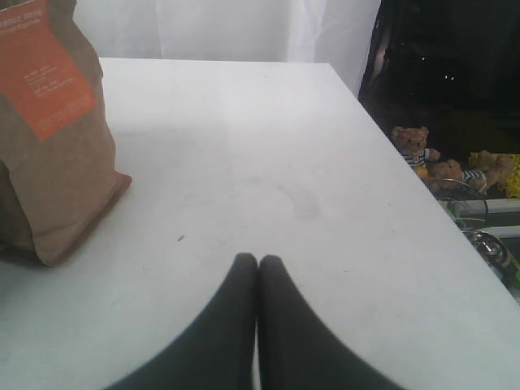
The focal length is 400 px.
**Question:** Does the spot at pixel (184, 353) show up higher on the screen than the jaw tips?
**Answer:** no

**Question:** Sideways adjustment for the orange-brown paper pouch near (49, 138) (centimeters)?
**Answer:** left: 14.7 centimetres

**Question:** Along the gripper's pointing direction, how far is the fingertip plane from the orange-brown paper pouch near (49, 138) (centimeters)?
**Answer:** 17.9 centimetres

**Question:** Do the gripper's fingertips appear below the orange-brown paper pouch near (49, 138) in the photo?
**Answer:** yes

